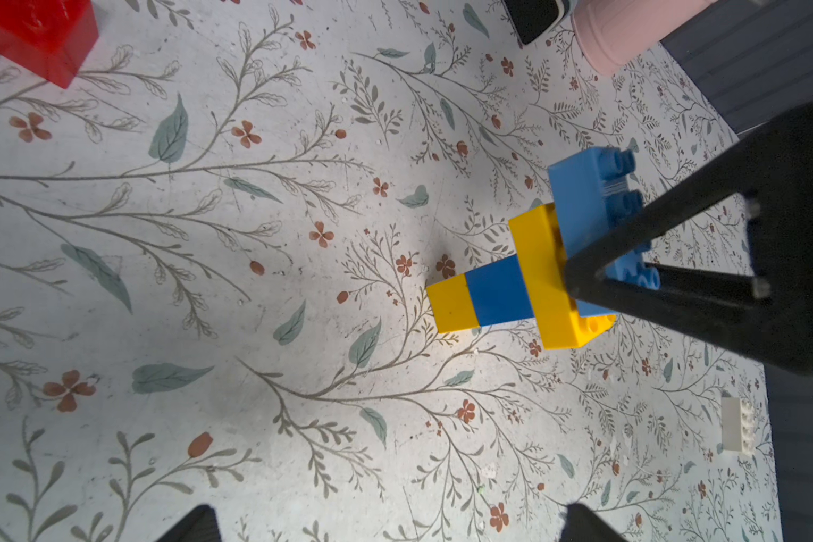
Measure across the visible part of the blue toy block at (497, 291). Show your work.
Real size ≈ 3.0 cm
Opposite edges: (489, 264), (507, 321)
Apparent size = sqrt((507 - 489)^2 + (321 - 264)^2) = 60 px
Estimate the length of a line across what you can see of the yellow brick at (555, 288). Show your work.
Real size ≈ 6.0 cm
Opposite edges: (516, 217), (585, 342)
Apparent size = sqrt((585 - 516)^2 + (342 - 217)^2) = 143 px
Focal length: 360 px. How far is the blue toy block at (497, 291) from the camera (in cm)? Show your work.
Depth = focal length * real size / apparent size = 360 * 3.0 / 60 = 18.0 cm
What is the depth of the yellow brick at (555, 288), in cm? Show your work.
Depth = focal length * real size / apparent size = 360 * 6.0 / 143 = 15.1 cm
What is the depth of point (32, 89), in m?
0.15
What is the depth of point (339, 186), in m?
0.22
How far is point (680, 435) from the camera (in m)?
0.40
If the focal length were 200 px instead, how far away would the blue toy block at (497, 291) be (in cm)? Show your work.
Depth = focal length * real size / apparent size = 200 * 3.0 / 60 = 10.0 cm
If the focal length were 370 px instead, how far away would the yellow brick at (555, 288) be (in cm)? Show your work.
Depth = focal length * real size / apparent size = 370 * 6.0 / 143 = 15.5 cm
